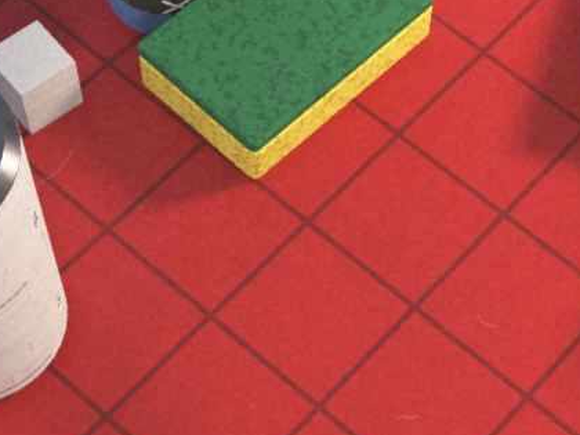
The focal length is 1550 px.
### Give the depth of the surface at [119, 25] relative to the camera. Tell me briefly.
Somewhere near 0.627 meters.

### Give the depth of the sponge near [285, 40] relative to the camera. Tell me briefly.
Somewhere near 0.592 meters.

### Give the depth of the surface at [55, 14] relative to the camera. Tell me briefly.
Somewhere near 0.629 meters.

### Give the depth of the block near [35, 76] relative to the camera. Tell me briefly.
Somewhere near 0.582 meters.

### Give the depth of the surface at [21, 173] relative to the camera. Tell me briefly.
Somewhere near 0.462 meters.

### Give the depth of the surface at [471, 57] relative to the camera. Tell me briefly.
Somewhere near 0.621 meters.

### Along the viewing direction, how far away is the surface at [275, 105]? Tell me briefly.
That's 0.578 meters.

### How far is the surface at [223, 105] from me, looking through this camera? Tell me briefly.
Its depth is about 0.578 meters.

